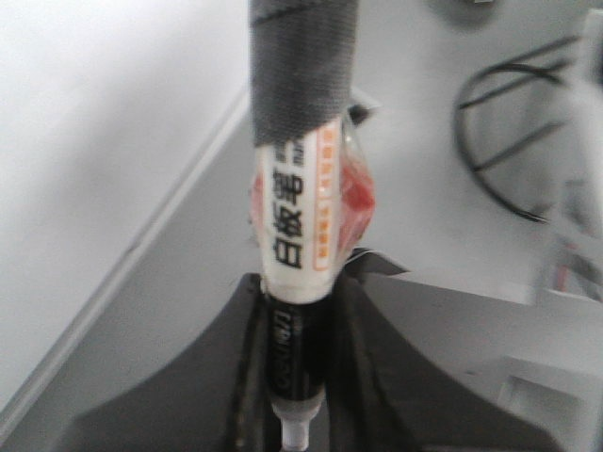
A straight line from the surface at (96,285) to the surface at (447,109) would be 123.9 centimeters long.
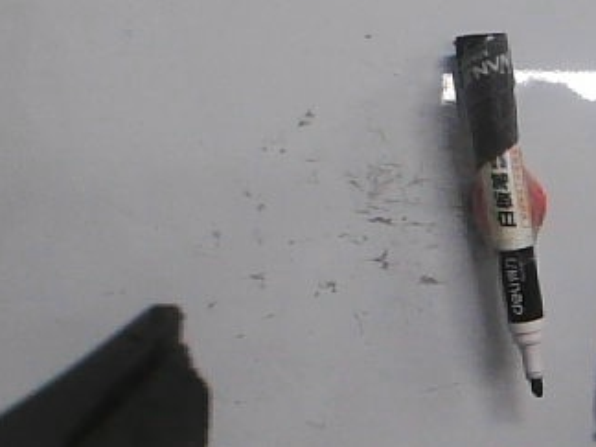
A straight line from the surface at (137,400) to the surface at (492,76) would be 25.2 centimeters long.
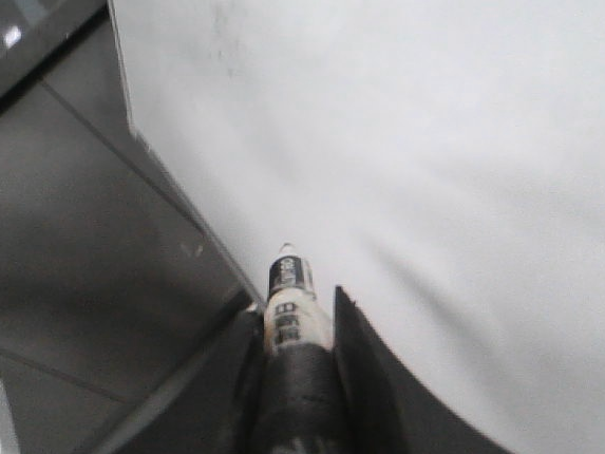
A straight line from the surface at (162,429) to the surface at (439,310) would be 25.2 centimeters long.
